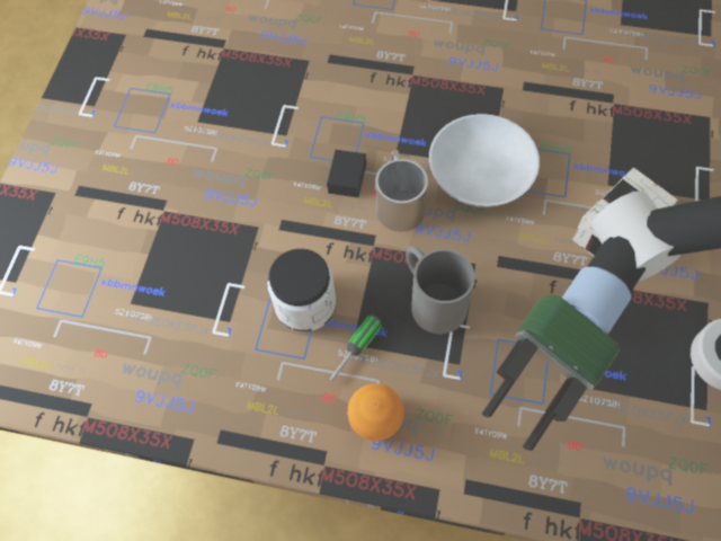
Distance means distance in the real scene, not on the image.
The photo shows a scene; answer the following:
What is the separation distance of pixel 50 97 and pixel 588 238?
895 mm

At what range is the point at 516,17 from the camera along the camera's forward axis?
1327mm

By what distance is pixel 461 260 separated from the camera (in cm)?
101.7

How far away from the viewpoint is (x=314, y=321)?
1052mm

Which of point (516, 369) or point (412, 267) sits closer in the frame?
point (516, 369)

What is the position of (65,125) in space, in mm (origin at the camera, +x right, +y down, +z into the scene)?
(-480, -236, 1255)

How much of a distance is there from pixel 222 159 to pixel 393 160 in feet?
0.945

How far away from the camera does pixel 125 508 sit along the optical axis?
160.8 cm

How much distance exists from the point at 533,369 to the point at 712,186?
0.413 metres

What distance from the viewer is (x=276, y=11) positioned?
135.0cm

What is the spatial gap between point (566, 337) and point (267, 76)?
719mm

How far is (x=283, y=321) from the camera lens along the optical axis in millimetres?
1072

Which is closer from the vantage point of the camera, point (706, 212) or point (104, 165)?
point (706, 212)

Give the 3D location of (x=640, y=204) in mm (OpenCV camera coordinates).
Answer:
(315, -74, 866)

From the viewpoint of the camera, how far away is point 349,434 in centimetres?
101.5

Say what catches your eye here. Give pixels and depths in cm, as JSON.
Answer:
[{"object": "box", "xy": [346, 174], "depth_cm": 116.1}, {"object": "bowl", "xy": [483, 160], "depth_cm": 119.4}, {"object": "mug", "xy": [441, 284], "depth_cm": 110.3}]

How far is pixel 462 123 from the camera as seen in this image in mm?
1190
